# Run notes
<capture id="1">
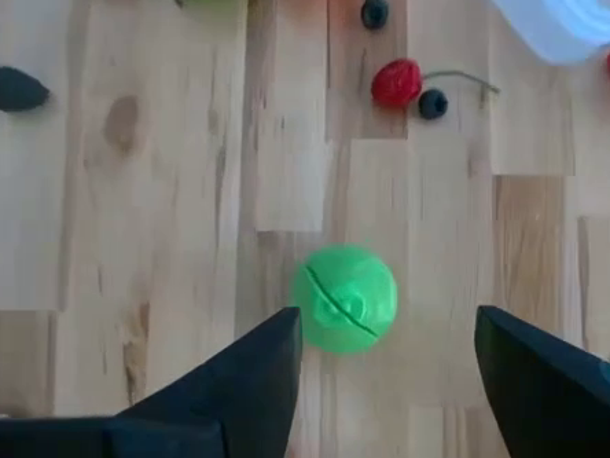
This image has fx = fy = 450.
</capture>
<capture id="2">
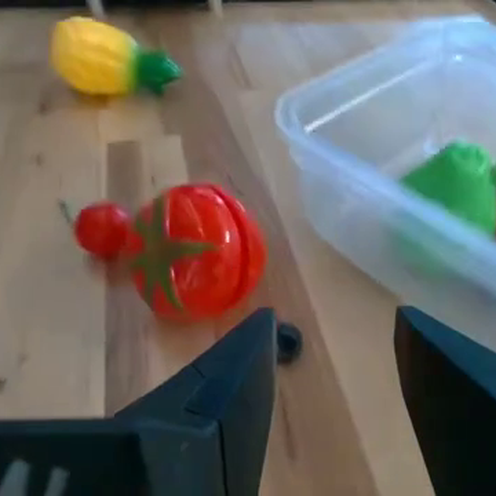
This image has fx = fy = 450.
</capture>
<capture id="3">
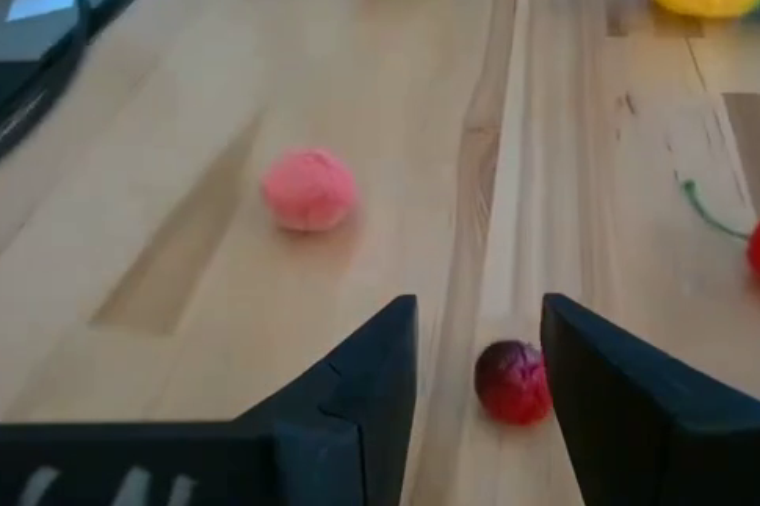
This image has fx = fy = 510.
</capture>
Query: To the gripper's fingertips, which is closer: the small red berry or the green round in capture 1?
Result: green round
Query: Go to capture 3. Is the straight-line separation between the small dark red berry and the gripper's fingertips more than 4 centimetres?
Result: No
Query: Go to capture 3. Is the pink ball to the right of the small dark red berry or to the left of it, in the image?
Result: left
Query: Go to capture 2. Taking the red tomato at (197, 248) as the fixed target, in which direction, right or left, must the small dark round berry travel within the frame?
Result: left
